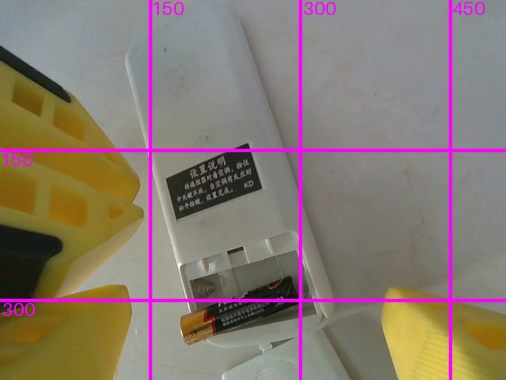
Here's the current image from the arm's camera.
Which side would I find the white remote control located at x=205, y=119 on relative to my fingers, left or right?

Left

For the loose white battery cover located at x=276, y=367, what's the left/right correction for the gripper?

Right by 0.008 m

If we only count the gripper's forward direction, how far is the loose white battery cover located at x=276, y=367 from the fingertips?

0.006 m

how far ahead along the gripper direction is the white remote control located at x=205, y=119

0.048 m

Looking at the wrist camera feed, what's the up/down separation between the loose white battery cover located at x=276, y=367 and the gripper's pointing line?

Down by 0.041 m

